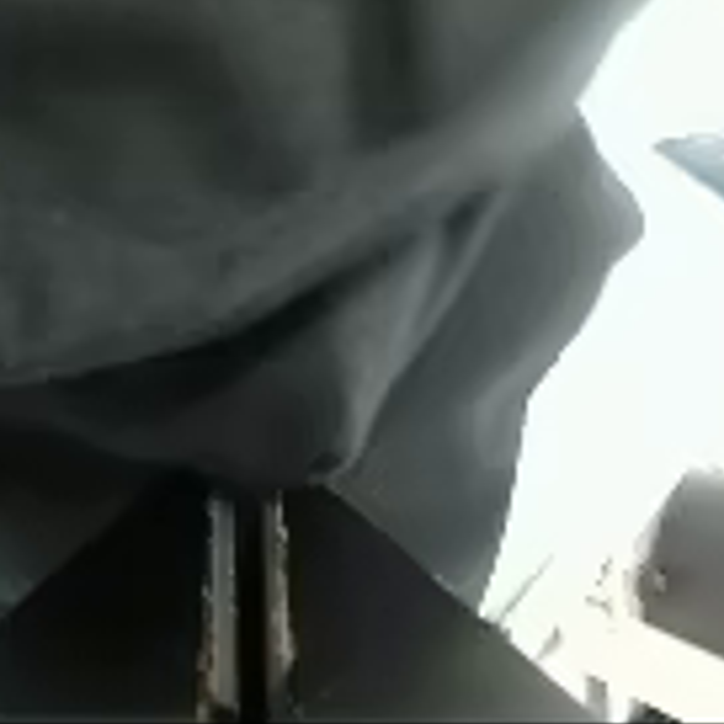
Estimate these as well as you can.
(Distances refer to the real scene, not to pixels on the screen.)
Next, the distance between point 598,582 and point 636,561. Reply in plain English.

Measured in 3D, the distance from point 598,582 to point 636,561 is 3.7 cm.

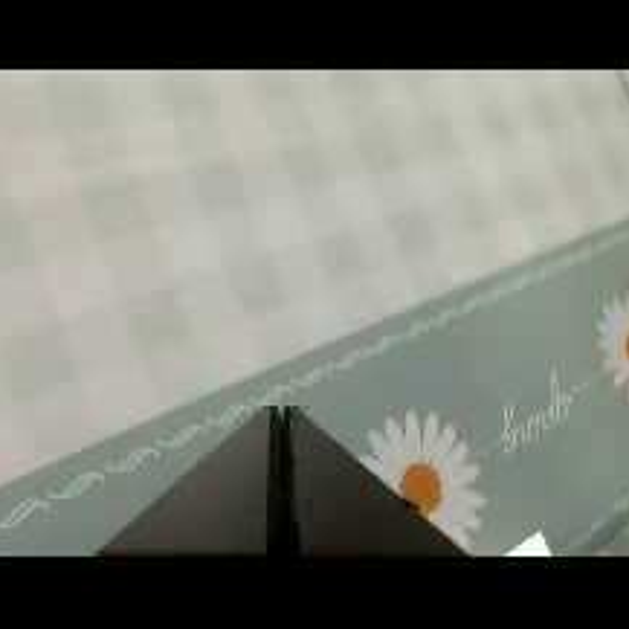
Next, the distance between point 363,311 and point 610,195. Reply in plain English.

Measured in 3D, the distance from point 363,311 to point 610,195 is 34.2 cm.

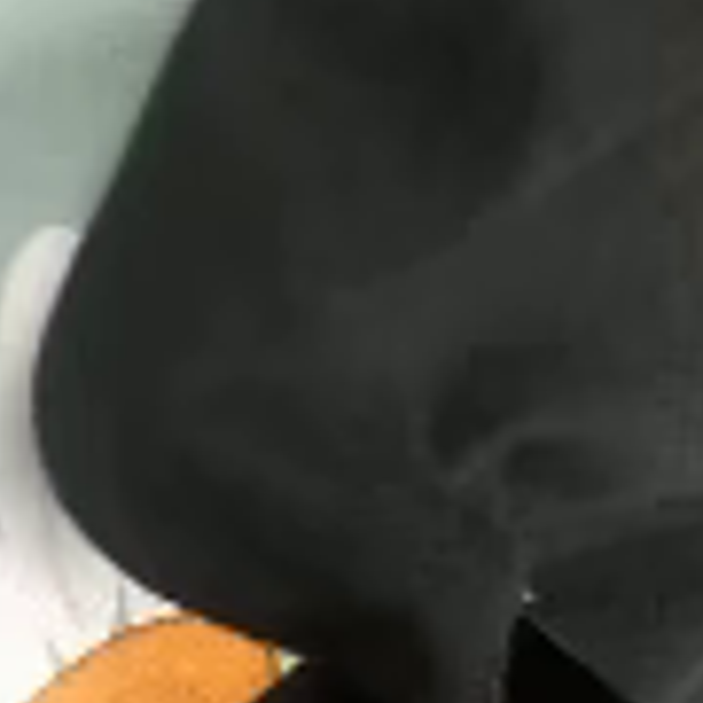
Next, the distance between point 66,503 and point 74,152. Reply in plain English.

Measured in 3D, the distance from point 66,503 to point 74,152 is 3.2 cm.

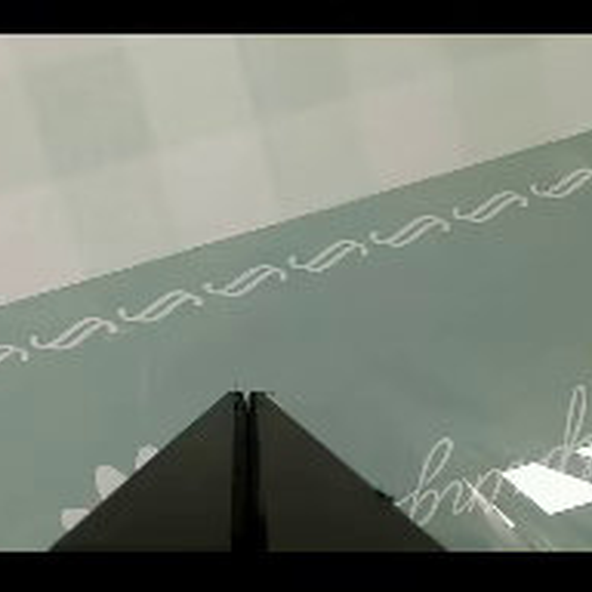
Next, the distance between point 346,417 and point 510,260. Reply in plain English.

Measured in 3D, the distance from point 346,417 to point 510,260 is 9.4 cm.

